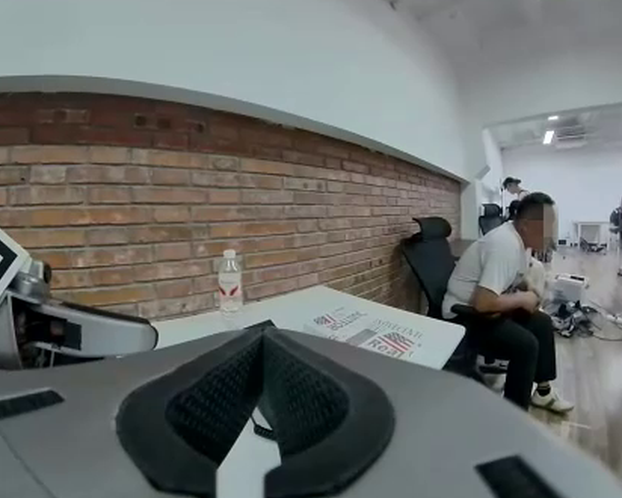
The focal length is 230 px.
The point at x=434, y=204 lies at roughly 79.8 inches from the camera.
Ranking the point at x=307, y=103 and the point at x=376, y=255 by depth, the farther comes out as the point at x=376, y=255.
Measured from the camera, the closer of the point at x=320, y=205 and the point at x=193, y=18 is the point at x=193, y=18.
